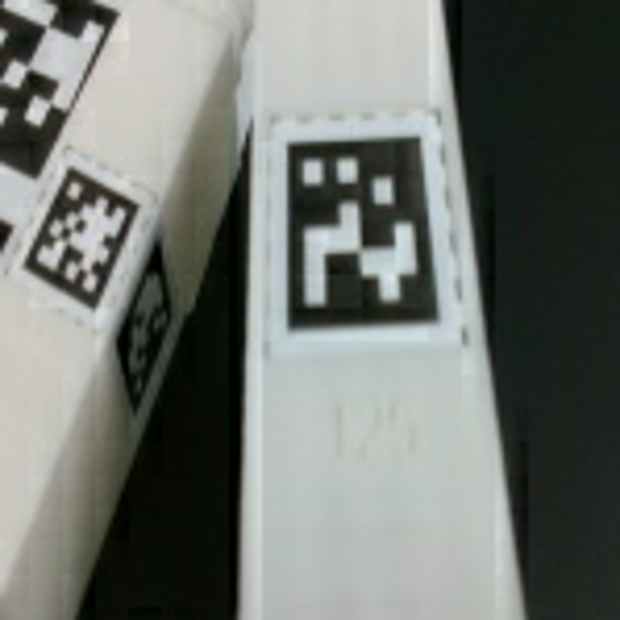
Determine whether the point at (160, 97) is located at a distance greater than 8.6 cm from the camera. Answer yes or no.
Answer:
yes
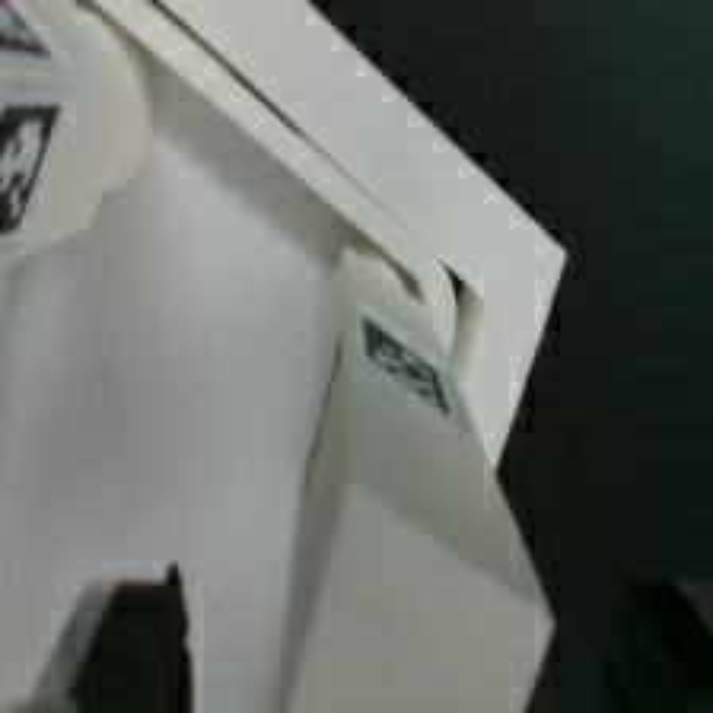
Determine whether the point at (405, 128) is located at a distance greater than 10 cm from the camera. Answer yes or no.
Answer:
yes
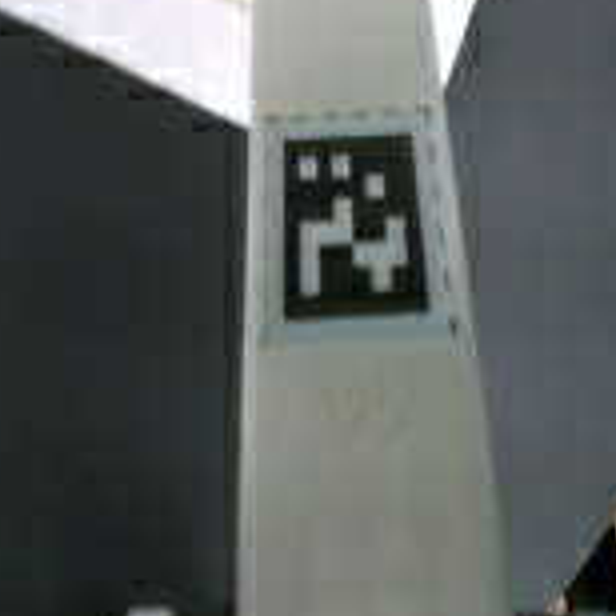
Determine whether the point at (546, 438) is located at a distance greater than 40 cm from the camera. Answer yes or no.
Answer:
no
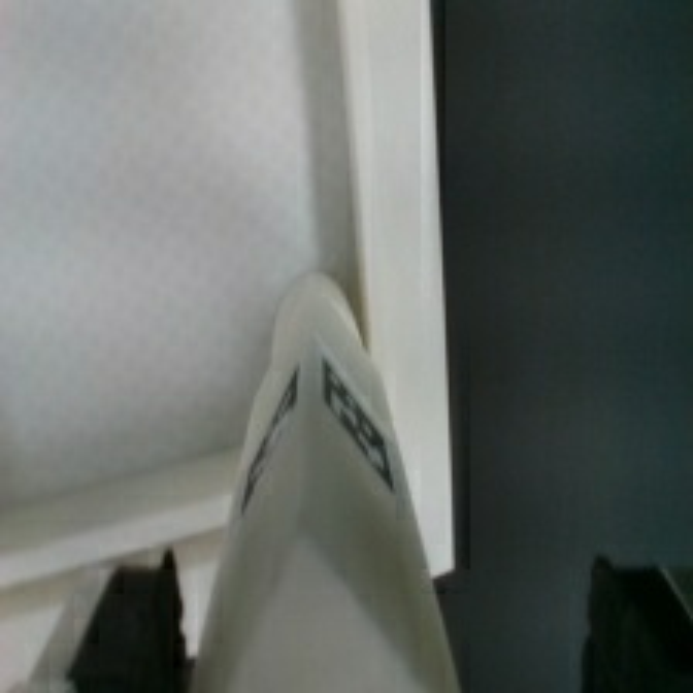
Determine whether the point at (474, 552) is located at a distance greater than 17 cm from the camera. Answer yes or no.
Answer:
yes
